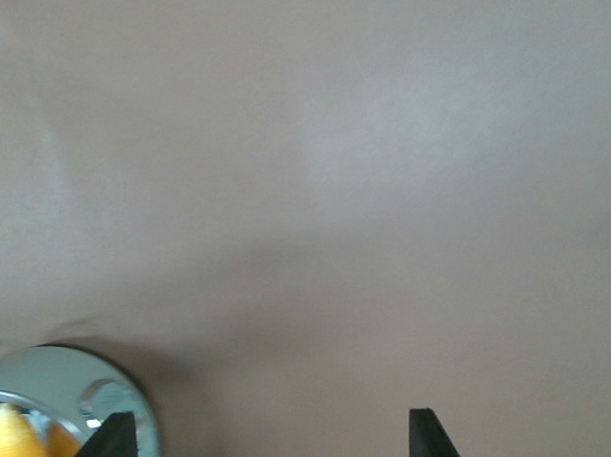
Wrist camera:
Estimate the camera's range to the spot at (506,247). (Unit: centimetres)

51.9 centimetres

From the pot at (100,407), how far is the corn at (10,449), in centimetres?

9.4 centimetres

Quick one: depth of the corn at (10,449), in centimetres?

44.9 centimetres

Distance from the spot at (506,247) to the spot at (205,433), in centimetres?

42.1 centimetres

What depth does the camera see the pot at (100,407) at, in centimetres?

46.1 centimetres

What's the camera depth reading for the spot at (605,315), in centimetres?

51.9 centimetres

What's the 3D distance the spot at (424,355) to the spot at (195,434), in centimetres?

29.6 centimetres

Estimate the real-world distance between the spot at (605,315) and the spot at (588,262). (Unit: centimetres)

6.5 centimetres

